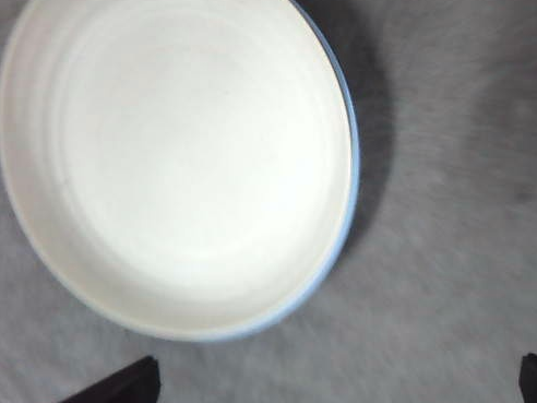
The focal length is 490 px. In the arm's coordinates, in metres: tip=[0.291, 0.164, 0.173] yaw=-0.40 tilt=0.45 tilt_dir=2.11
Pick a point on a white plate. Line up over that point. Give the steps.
White plate: pixel (176, 128)
Going straight down, the gripper lands at: (439, 283)
Gap right in the image ~ -0.142 m
Gap up in the image ~ 0.081 m
Image right, in the arm's axes = (cos(yaw), sin(yaw)) = (cos(-0.40), sin(-0.40)) = (0.921, -0.389)
Image up, in the arm's axes = (-sin(yaw), cos(yaw)) = (0.389, 0.921)
Move = gap right * image right + gap up * image up = -0.142 * (0.921, -0.389) + 0.081 * (0.389, 0.921) = (-0.099, 0.130) m
Goal = tip + move = (0.291, 0.164) + (-0.099, 0.130) = (0.192, 0.294) m
Distance to move = sqrt((-0.099)**2 + 0.130**2) = 0.163 m
Lined up before the move (within 0.02 m)? 0.163 >= 0.02, so no
